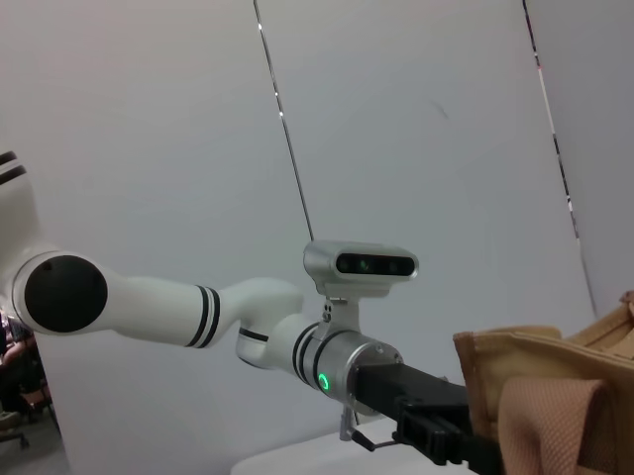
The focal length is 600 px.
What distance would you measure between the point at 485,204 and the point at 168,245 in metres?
0.48

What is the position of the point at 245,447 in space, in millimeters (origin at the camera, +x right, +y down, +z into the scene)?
(-117, 312, 901)

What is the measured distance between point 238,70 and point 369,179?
246 millimetres

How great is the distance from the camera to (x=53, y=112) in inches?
32.04

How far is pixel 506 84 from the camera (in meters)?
0.93

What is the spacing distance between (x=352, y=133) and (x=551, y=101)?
320 mm

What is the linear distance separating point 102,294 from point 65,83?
429 mm

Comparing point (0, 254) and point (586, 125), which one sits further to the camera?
point (586, 125)

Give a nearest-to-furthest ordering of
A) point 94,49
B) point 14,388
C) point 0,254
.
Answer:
point 0,254 → point 94,49 → point 14,388

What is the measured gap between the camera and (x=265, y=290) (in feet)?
2.03

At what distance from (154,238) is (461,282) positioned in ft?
1.54

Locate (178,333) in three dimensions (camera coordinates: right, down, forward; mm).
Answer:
(-136, 89, 566)

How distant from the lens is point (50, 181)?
2.672 ft

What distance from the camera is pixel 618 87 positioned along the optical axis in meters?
0.85

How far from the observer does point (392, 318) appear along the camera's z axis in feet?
3.03

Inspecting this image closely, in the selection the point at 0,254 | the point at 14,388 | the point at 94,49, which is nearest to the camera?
the point at 0,254

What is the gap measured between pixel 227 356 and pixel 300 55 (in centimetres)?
45.1

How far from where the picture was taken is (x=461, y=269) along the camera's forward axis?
3.087 feet

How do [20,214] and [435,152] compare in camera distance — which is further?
[435,152]

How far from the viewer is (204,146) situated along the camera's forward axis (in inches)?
33.48

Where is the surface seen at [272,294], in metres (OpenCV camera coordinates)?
(-0.052, 0.057, 0.619)

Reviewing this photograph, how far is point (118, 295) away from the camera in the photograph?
1.718ft
